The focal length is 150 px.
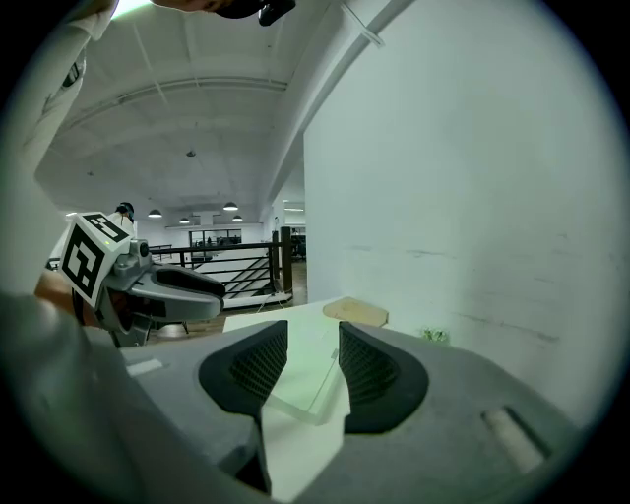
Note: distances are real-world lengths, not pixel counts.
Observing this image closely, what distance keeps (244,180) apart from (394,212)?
540.9 centimetres

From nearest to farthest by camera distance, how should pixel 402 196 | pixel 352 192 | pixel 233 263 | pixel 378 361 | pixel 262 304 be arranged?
pixel 378 361 → pixel 402 196 → pixel 352 192 → pixel 262 304 → pixel 233 263

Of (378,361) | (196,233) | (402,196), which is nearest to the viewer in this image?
(378,361)

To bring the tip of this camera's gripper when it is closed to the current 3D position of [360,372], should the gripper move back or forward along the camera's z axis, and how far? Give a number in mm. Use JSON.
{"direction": "back", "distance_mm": 33}

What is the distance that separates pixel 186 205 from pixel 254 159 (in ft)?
9.515

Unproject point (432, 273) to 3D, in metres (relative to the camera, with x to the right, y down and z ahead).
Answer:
(0.359, 0.079, 0.378)

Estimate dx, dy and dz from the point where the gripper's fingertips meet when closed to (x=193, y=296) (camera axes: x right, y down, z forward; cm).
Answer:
(-11.5, -0.3, 1.3)

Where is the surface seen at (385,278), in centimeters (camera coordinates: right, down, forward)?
(28.5, 12.4, 55.6)

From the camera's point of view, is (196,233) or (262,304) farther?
(196,233)

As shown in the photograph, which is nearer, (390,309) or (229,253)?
(390,309)

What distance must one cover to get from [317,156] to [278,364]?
1338mm

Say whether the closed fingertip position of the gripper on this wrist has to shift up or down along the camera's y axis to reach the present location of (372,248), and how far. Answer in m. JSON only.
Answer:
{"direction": "up", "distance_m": 0.048}

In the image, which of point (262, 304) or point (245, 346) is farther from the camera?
point (262, 304)

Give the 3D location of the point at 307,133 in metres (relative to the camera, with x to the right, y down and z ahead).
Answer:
(-0.077, -1.209, 1.337)

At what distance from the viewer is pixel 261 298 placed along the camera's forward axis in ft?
8.020

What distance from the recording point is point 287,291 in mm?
2829

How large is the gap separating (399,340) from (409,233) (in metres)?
0.486

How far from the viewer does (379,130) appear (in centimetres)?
51.9

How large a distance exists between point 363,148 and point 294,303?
2.573 m

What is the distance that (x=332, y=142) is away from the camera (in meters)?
0.893

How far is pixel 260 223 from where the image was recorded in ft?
15.762

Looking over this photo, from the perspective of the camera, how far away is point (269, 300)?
248.8cm

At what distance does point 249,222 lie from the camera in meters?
4.796

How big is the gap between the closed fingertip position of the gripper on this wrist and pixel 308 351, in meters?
0.379

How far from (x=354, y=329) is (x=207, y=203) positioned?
5.805 meters

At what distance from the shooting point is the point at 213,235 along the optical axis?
4.213 meters

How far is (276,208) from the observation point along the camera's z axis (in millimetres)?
4219
